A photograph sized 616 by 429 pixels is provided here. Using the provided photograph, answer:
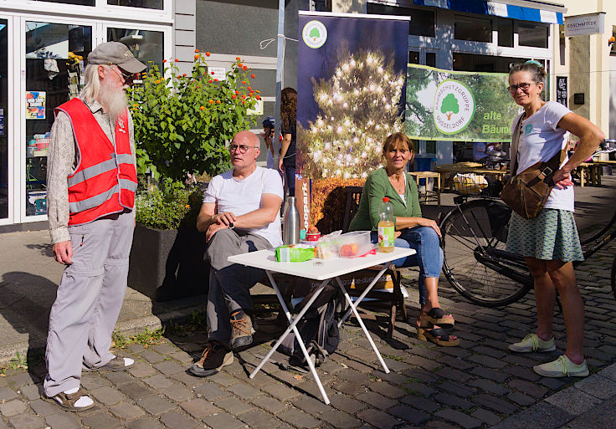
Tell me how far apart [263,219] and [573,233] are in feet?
6.74

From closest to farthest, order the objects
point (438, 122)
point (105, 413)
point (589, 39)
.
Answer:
point (105, 413) < point (438, 122) < point (589, 39)

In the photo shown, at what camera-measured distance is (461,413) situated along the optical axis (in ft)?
11.6

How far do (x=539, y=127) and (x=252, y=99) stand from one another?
9.34ft

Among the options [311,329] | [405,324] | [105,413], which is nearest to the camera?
[105,413]

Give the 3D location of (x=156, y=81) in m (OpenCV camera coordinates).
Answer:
(-1.36, -1.19, 5.81)

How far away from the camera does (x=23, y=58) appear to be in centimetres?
799

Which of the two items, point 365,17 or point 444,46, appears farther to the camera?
point 444,46

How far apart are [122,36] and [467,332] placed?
6.26m

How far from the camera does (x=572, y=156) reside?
4027 millimetres

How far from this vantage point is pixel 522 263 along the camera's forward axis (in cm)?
523

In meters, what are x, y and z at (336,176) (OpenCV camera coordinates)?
(0.26, -0.34, 5.83)

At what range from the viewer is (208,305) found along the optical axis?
4238 millimetres

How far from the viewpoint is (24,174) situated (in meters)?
8.07

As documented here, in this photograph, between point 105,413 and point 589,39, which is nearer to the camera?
point 105,413

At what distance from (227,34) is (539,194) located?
6.57 meters

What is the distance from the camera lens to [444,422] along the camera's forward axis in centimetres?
343

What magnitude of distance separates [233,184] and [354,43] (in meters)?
1.93

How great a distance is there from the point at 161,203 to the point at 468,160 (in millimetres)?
11270

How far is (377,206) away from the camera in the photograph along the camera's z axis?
4.99 m

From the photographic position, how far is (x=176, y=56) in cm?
906

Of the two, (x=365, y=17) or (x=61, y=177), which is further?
(x=365, y=17)

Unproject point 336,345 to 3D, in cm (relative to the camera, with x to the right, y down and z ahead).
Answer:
(19, 89, 440)
